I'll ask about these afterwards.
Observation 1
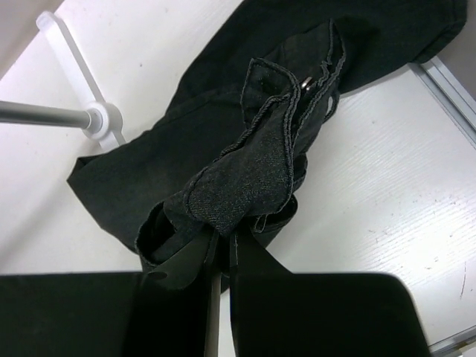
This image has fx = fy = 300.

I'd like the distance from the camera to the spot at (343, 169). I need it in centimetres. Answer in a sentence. The spot at (343, 169) appears at a camera distance of 36.5cm.
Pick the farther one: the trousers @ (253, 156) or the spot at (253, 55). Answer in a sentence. Of the trousers @ (253, 156) and the spot at (253, 55), the one sitting further away is the spot at (253, 55).
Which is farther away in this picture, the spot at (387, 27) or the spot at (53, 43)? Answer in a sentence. From the camera's viewpoint, the farther of the spot at (387, 27) and the spot at (53, 43) is the spot at (53, 43).
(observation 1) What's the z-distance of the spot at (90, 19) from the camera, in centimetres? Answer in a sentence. The estimated depth of the spot at (90, 19) from the camera is 44.7cm.
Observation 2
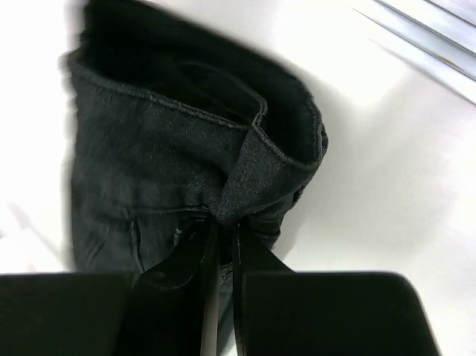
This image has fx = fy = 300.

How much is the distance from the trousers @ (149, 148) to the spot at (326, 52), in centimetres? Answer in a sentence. A straight line from the trousers @ (149, 148) to the spot at (326, 52) would be 11.3cm long.
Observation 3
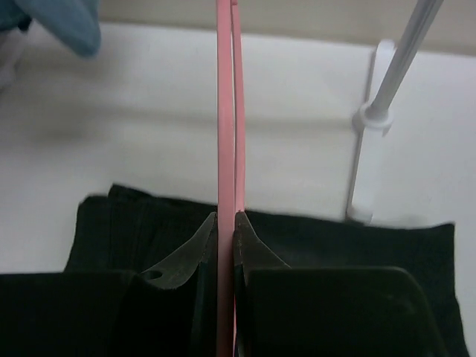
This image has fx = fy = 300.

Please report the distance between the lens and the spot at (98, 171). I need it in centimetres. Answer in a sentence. The spot at (98, 171) is at a depth of 45.5cm.
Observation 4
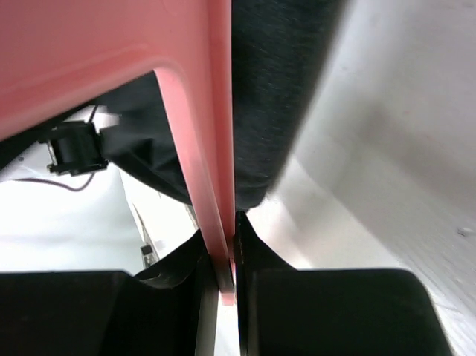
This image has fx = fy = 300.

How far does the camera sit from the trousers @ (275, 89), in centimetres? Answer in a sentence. The z-distance from the camera to the trousers @ (275, 89) is 14.4cm.
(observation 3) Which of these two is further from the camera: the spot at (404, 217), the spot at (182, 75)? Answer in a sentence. Seen from the camera, of the spot at (404, 217) and the spot at (182, 75) the further one is the spot at (182, 75).
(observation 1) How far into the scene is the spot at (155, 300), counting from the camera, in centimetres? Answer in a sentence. The camera is separated from the spot at (155, 300) by 3.9cm.
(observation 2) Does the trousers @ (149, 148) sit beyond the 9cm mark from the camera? Yes.
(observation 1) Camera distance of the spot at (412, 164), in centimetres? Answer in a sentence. The depth at the spot at (412, 164) is 34.4cm.
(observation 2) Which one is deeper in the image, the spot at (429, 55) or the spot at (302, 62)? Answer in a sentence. As for the spot at (302, 62) and the spot at (429, 55), the farther away is the spot at (302, 62).
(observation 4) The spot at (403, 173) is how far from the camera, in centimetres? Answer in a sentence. The depth of the spot at (403, 173) is 10.5cm.
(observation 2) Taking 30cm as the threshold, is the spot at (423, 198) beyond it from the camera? No.
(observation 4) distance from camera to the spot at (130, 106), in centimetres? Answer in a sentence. The image puts the spot at (130, 106) at a depth of 16.5cm.
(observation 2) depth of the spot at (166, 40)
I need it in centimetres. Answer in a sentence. The spot at (166, 40) lies at roughly 18.2cm from the camera.
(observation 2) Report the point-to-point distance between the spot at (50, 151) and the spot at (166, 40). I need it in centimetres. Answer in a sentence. The 3D distance between the spot at (50, 151) and the spot at (166, 40) comes to 21.2cm.
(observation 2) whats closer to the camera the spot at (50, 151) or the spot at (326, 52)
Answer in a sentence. Of the spot at (50, 151) and the spot at (326, 52), the lower depth value goes to the spot at (326, 52).
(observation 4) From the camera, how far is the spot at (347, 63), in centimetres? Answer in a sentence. The spot at (347, 63) is at a depth of 11.2cm.
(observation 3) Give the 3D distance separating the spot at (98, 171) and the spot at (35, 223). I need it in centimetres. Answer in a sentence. The actual distance between the spot at (98, 171) and the spot at (35, 223) is close to 11.2cm.
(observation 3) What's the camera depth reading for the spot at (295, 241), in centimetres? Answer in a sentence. The estimated depth of the spot at (295, 241) from the camera is 35.3cm.
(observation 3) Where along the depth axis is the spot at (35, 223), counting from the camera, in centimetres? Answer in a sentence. The distance between the camera and the spot at (35, 223) comes out to 41.7cm.
